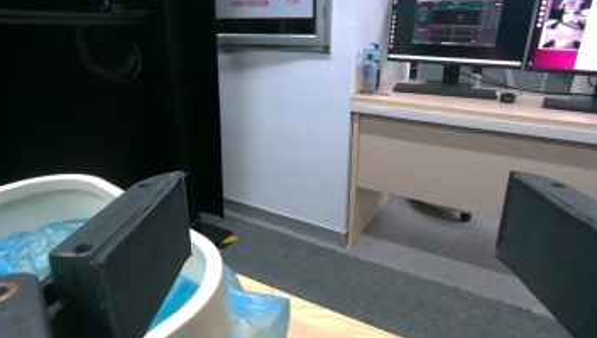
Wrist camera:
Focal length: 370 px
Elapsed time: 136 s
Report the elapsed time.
136 s
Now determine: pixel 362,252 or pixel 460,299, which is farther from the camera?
pixel 362,252
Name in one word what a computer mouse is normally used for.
Pointing
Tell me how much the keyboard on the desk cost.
Can't tell from the photo.
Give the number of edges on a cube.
12 edges
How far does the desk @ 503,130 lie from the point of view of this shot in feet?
4.1 feet
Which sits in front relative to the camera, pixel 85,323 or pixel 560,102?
pixel 85,323
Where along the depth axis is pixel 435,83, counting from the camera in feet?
5.7 feet
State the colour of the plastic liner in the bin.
The plastic liner is blue.
